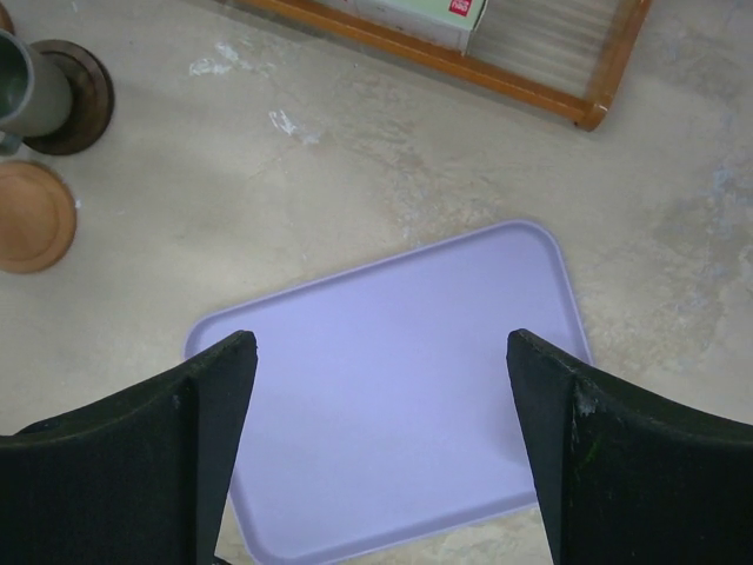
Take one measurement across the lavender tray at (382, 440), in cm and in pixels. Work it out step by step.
True span ≈ 22.4 cm
Opposite edges: (361, 267), (443, 530)
Apparent span = √((443 − 361)² + (530 − 267)²) = 275 px
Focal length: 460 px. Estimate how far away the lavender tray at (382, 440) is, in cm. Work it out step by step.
Distance from the camera = focal length × true span ÷ apparent span = 460 × 22.4 ÷ 275 = 37.5 cm
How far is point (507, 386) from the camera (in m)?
0.370
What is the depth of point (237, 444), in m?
0.130
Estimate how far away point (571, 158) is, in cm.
36.1
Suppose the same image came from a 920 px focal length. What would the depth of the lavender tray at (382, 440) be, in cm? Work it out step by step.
Distance from the camera = focal length × true span ÷ apparent span = 920 × 22.4 ÷ 275 = 74.9 cm
